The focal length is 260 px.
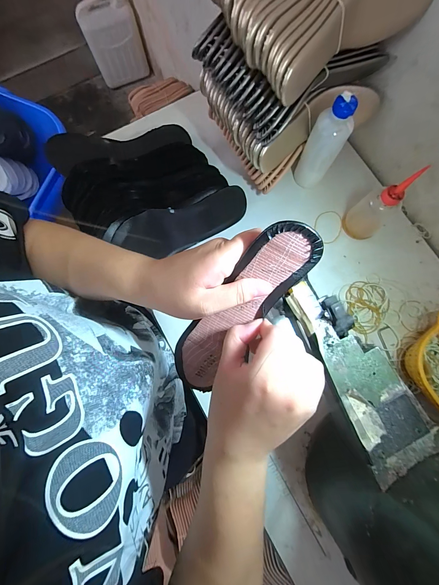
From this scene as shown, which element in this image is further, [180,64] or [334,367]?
[180,64]

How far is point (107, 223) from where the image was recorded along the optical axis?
1.372 ft

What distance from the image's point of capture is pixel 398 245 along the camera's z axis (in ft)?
1.635

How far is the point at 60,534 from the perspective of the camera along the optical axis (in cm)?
16.0

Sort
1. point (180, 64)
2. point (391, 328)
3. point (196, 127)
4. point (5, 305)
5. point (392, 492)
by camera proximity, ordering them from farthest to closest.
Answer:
point (180, 64) > point (196, 127) > point (391, 328) > point (392, 492) > point (5, 305)

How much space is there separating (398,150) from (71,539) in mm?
646

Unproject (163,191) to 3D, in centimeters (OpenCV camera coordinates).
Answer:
(-9.8, -17.7, 45.8)

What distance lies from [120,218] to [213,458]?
1.193 feet

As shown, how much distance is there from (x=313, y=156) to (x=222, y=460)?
18.31 inches

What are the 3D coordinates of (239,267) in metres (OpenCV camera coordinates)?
(0.017, -0.022, 0.227)

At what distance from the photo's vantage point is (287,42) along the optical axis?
28.9 cm

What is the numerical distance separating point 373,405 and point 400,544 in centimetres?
11.1

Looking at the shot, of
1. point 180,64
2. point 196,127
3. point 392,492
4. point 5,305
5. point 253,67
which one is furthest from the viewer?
point 180,64

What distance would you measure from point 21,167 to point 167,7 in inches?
35.37

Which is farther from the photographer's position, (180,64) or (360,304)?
(180,64)

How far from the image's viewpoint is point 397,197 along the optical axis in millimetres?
395

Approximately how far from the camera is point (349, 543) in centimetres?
30.6

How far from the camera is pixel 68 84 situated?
150.3cm

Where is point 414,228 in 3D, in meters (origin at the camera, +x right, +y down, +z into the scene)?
(0.374, -0.124, 0.501)

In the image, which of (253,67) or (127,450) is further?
(253,67)

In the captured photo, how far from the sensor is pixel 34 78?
1.460 metres

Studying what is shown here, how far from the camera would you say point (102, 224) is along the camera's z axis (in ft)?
1.367

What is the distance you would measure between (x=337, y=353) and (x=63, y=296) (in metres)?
0.313
